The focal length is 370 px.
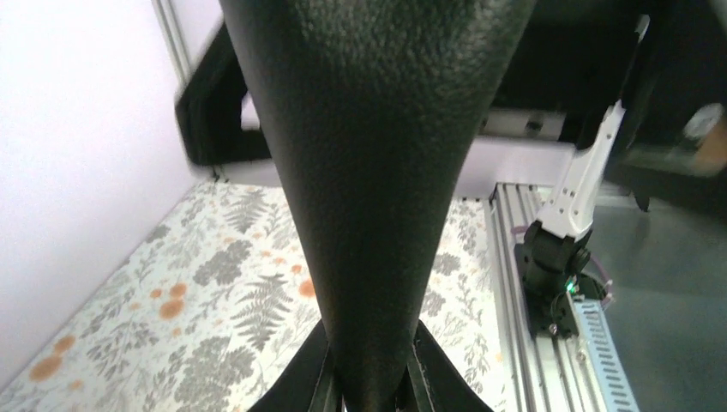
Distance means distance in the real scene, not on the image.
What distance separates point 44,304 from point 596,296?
2.926 feet

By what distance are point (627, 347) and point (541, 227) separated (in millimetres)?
218

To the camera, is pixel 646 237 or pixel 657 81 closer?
pixel 657 81

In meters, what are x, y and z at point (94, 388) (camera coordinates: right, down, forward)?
(-0.387, 0.262, 0.526)

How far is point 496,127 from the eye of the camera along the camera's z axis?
5.46 inches

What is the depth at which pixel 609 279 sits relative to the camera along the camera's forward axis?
629mm

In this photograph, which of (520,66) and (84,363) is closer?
(520,66)

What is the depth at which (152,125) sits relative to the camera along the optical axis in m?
0.770

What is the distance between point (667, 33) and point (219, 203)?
874 millimetres

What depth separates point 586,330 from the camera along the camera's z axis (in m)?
0.567

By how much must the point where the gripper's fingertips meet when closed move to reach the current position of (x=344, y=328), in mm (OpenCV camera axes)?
(-5, -13, -30)

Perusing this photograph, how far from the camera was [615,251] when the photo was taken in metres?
0.698

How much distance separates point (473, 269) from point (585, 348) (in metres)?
0.209

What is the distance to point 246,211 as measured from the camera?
0.838 m

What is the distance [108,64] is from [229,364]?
558 millimetres

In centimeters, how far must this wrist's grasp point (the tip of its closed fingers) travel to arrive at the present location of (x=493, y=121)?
9.1

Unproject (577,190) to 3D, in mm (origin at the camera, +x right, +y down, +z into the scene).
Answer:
(279, -19, 483)

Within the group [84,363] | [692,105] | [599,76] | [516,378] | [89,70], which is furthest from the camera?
[89,70]

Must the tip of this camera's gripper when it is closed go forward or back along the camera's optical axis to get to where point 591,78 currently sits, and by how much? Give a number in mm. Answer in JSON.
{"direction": "forward", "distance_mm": 27}

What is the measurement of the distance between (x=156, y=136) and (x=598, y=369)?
90.5 cm

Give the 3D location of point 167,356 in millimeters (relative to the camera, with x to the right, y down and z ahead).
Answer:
(-301, 231, 560)

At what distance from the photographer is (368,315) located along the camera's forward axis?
62mm

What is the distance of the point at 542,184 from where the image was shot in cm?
87.4

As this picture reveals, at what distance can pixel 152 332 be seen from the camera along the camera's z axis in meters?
0.596

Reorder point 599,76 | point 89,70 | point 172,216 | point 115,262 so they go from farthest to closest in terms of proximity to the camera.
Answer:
point 172,216 → point 115,262 → point 89,70 → point 599,76

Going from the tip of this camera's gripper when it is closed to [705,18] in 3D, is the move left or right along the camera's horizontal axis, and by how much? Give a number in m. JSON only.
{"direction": "right", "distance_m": 0.080}
